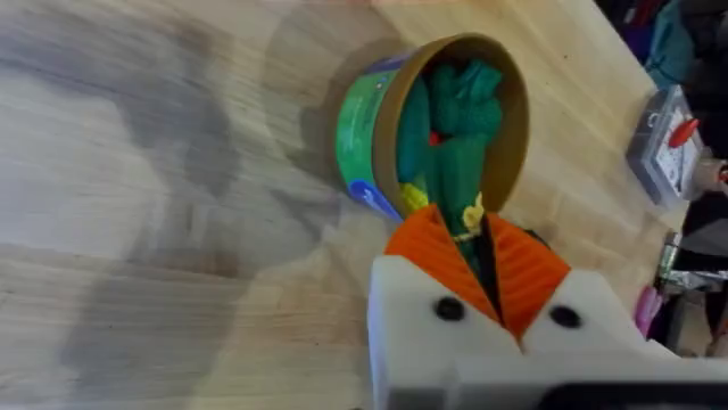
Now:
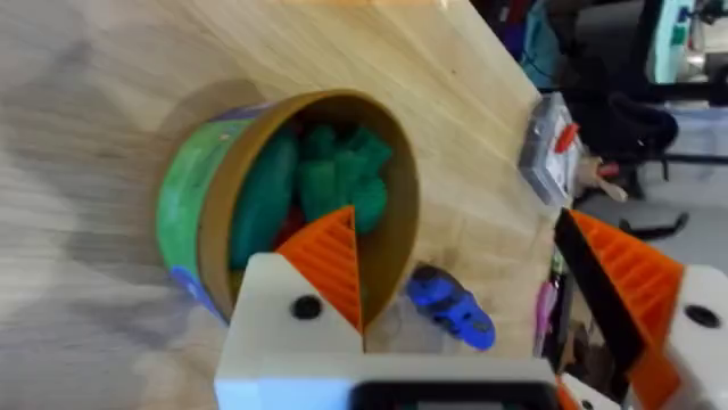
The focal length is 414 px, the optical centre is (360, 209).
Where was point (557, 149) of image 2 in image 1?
[672, 143]
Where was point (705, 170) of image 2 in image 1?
out of view
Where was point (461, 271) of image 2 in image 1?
[558, 248]
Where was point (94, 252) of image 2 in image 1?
[288, 158]
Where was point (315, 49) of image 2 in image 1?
[447, 27]
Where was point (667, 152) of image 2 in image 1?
out of view
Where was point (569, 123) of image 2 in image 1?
[688, 118]
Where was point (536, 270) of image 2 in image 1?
[638, 271]
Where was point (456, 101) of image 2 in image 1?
[566, 85]
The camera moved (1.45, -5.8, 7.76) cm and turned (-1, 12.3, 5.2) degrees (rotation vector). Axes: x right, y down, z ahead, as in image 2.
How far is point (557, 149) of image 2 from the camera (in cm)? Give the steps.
Match in image 1: (672, 143)
Lens distortion: small
Corrected for the turn = (672, 143) rotated by (1, -12.3, -5.2) degrees = (545, 123)
Parallax in y = 123 - 149 = -26 px
Pixels from centre = 123 - 209 = -86 px
Depth = (focal length · move down - pixels from centre · move ahead) / parallax = (414 · (-5.8) - (-86) · 7.76) / (-26) = (-2401.2 - (-667.36)) / (-26) = -1733.84 / (-26) = 66.7 cm
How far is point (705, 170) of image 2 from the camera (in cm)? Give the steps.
Match in image 1: out of view, so can't triangulate
Estimated depth ≈ 144.5 cm
